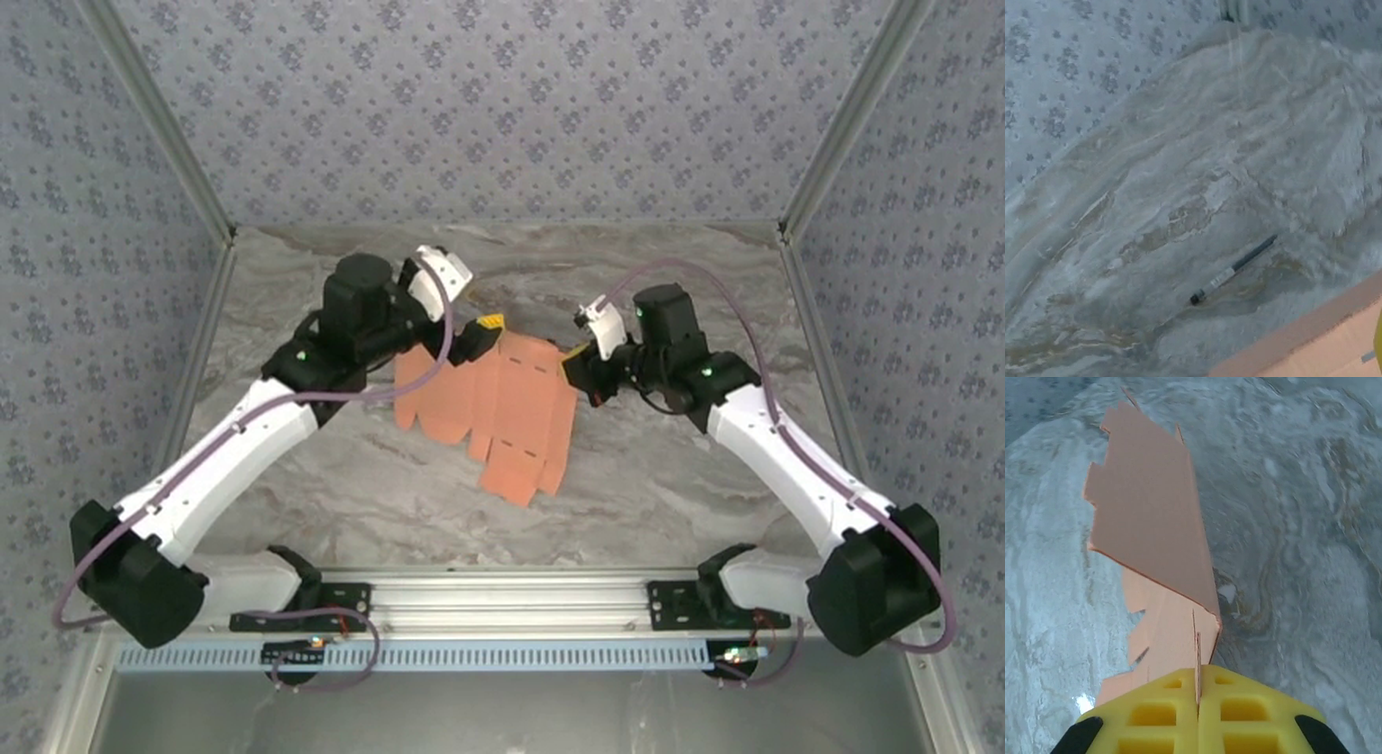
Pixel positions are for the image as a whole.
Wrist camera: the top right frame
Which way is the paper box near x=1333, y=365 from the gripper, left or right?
Right.
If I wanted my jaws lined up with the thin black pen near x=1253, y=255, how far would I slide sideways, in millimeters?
Right by 83 millimeters.
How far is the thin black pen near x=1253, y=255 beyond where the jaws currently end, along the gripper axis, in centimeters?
Around 30.6 centimeters.
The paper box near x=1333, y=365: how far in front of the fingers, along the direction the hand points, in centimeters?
Around 7.0 centimeters.
